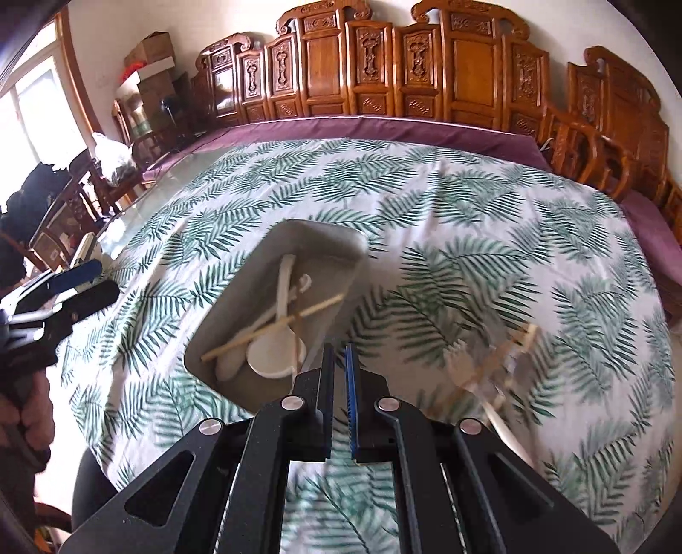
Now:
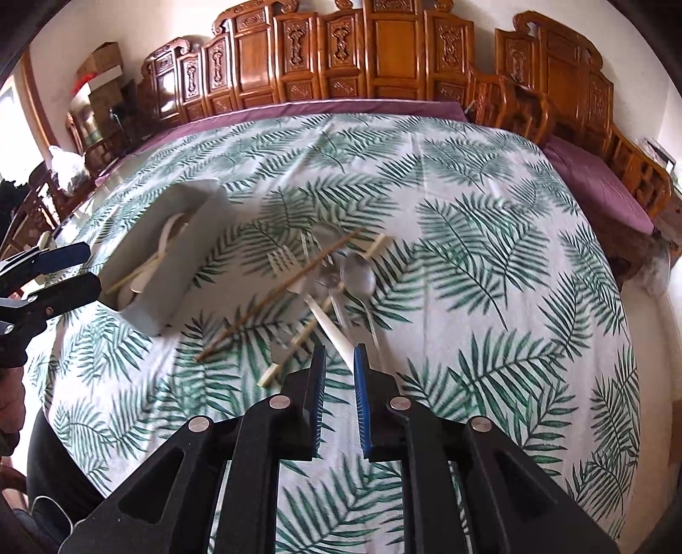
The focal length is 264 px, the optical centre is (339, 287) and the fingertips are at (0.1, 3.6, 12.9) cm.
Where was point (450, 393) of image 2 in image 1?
[572, 472]
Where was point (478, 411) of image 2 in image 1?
[584, 485]
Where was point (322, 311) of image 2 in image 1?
[493, 410]
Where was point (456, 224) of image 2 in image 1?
[581, 314]
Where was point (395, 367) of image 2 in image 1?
[542, 457]
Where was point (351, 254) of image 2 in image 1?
[517, 353]
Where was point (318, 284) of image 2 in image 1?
[490, 383]
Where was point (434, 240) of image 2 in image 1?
[568, 332]
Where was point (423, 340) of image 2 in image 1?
[561, 432]
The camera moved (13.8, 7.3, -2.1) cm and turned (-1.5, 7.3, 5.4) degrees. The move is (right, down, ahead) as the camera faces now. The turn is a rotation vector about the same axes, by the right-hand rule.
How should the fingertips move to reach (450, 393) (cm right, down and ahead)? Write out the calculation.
Match in image 1: (572, 472)
Lens distortion: too large to triangulate
Depth by eye: about 17.9 cm
Right of the camera: about 8.6 cm
Down from the camera: about 8.1 cm
From the fingertips = (right, down, depth) - fingertips = (8.6, 8.1, 17.9) - (0.1, 3.6, 12.9) = (8.5, 4.5, 5.0) cm
Would closing now pinch that exact spot? no
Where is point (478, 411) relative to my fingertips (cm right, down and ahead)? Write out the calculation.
Match in image 1: (584, 485)
Lens distortion: too large to triangulate
Depth by eye: about 16.6 cm
Right of the camera: about 10.8 cm
Down from the camera: about 9.6 cm
From the fingertips = (right, down, depth) - fingertips = (10.8, 9.6, 16.6) - (0.1, 3.6, 12.9) = (10.7, 6.0, 3.7) cm
Would closing now pinch that exact spot? no
